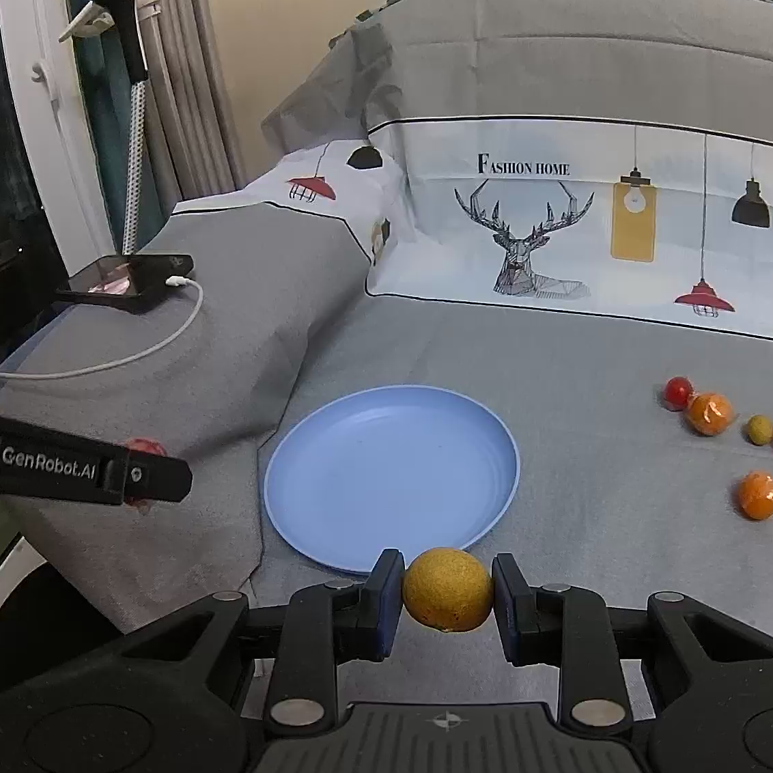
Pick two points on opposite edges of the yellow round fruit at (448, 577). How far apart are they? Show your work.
Real size ≈ 2.3 cm
Edges: (448, 547), (448, 633)
Size in the image = 633 - 547 = 86 px
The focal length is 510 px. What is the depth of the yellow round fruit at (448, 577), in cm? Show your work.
Depth = focal length × real size / size in the image = 510 × 2.3 / 86 = 13.6 cm
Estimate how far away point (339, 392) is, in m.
0.510
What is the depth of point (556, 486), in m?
0.399
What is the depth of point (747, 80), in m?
0.465
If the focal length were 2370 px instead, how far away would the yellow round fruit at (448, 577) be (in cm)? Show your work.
Depth = focal length × real size / size in the image = 2370 × 2.3 / 86 = 63.4 cm
